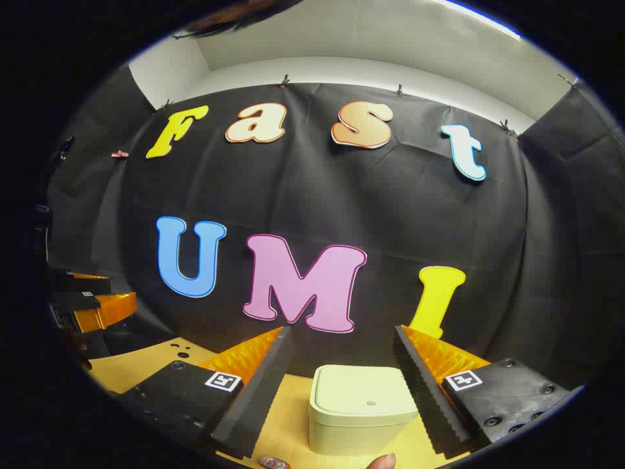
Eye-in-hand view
[INFO] the spot at (468,243) z distance from camera: 20.3 in
[INFO] distance from the spot at (381,129) to the spot at (230,142): 19.8 in
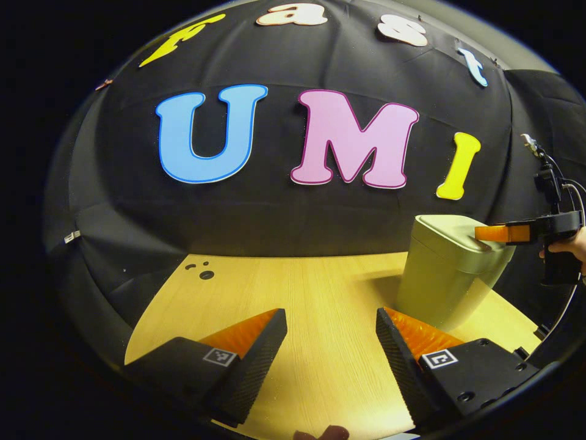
[INFO] the wooden table located at (317,287) z distance from camera: 21.7 in
[INFO] distance from the lid located at (450,231) to the wooden table located at (317,287): 16.2 in
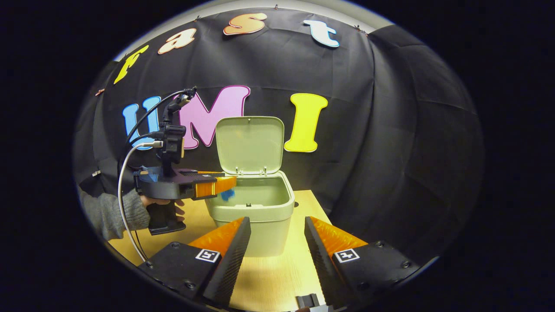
[INFO] the spot at (235,86) z distance from camera: 18.4 in
[INFO] distance from the spot at (355,156) to the spot at (298,116): 15.5 in
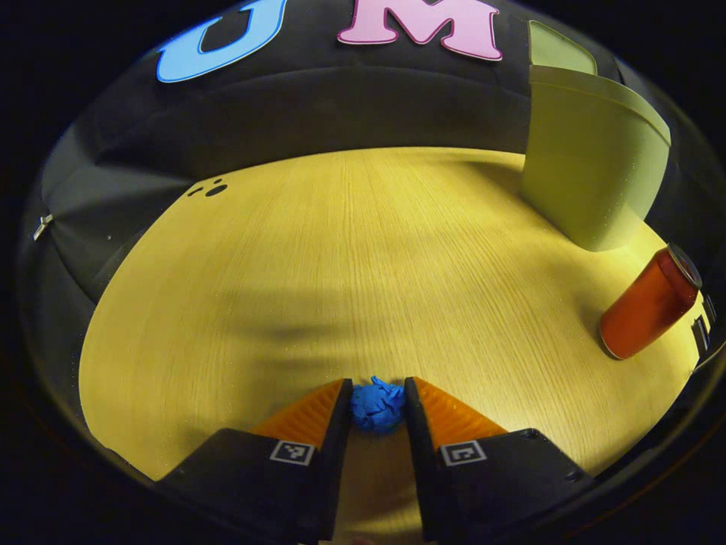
[INFO] the wooden desktop located at (342,265) z distance from camera: 9.3 in
[INFO] distance from the wooden desktop located at (342,265) to the spot at (209,123): 19.8 in
